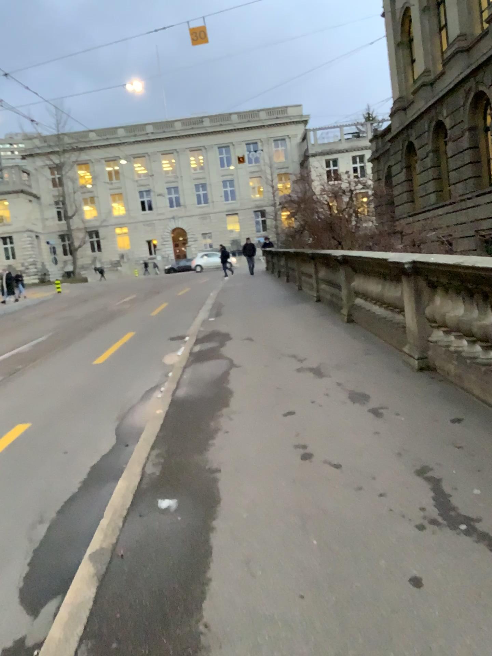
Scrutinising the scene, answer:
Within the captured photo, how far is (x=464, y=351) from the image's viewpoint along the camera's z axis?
444 cm

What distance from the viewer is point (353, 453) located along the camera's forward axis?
3512 mm

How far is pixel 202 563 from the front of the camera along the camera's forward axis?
257cm

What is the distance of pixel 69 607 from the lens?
7.92 ft

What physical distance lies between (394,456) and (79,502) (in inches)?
81.2

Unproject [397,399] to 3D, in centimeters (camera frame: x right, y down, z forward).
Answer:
(122, 63, 440)

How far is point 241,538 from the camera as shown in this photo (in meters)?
2.74

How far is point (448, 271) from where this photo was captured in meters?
4.65

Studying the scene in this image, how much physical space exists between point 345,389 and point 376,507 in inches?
82.1

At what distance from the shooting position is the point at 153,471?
12.2 feet

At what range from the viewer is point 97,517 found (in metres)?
3.34

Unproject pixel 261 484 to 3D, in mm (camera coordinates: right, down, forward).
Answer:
(99, 982, 3291)

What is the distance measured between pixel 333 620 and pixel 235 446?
1932mm

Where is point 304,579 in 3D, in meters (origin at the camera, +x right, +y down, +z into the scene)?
(0.26, 1.11, 2.35)

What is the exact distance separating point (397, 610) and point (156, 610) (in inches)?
38.7

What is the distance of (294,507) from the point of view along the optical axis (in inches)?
116
